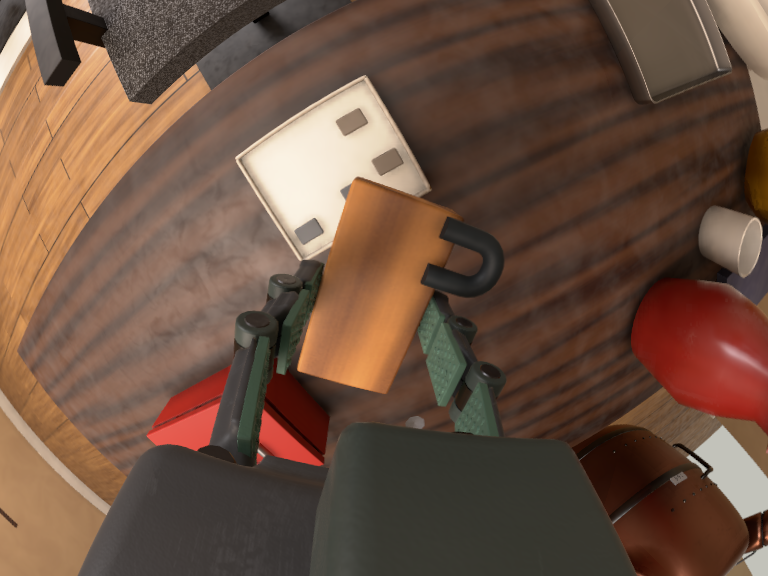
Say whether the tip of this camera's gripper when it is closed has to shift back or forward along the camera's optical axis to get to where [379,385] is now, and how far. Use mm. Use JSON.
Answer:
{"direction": "forward", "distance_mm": 26}

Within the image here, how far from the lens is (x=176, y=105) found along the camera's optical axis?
87.3 centimetres

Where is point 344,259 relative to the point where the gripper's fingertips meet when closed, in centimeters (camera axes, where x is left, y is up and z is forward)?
(1.3, 2.6, -0.7)

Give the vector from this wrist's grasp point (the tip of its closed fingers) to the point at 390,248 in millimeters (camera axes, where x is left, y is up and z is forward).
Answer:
(-10, 32, -8)

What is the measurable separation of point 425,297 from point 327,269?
5.5 cm

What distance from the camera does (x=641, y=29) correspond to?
0.225m

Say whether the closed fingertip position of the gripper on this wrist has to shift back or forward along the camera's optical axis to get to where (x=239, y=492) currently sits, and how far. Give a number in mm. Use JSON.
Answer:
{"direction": "back", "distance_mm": 135}

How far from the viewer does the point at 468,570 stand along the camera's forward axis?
18 mm

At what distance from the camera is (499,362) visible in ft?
1.322

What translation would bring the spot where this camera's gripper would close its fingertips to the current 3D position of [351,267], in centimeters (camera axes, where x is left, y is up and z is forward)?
(1.0, 2.2, -0.5)

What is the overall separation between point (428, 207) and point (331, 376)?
4.54 inches

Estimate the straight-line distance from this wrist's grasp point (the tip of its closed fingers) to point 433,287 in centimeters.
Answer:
3.5

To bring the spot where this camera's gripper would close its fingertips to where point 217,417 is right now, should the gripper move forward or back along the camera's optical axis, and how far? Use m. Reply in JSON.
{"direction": "back", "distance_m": 0.096}

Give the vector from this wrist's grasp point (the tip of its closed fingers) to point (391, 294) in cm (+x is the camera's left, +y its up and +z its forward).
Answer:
(-1.1, 0.8, 0.2)

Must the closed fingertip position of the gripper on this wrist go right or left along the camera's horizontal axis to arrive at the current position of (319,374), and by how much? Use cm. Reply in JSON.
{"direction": "left", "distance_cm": 3.3}

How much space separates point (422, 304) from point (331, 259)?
55 mm

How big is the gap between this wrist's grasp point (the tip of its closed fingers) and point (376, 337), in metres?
0.021

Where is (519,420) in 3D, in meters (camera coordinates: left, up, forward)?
(-0.213, -0.209, 0.452)

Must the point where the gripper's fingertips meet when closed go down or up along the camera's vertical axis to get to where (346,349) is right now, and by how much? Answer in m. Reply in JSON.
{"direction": "down", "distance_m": 0.024}

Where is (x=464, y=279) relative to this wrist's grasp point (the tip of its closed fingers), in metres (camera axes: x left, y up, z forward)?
(-0.049, 0.016, -0.006)
